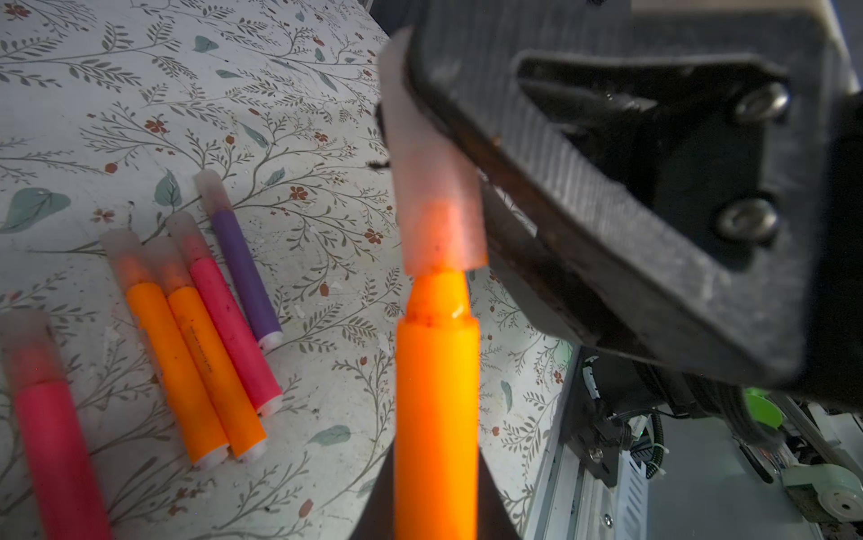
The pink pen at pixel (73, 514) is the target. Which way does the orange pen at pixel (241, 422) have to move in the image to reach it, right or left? Left
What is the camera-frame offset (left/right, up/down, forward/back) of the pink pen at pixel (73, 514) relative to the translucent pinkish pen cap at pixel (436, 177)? 14.0 centimetres to the left; 10.3 centimetres down; 6.5 centimetres forward
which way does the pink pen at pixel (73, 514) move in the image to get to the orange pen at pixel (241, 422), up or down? Up
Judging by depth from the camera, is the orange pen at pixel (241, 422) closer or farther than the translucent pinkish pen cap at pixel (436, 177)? Farther
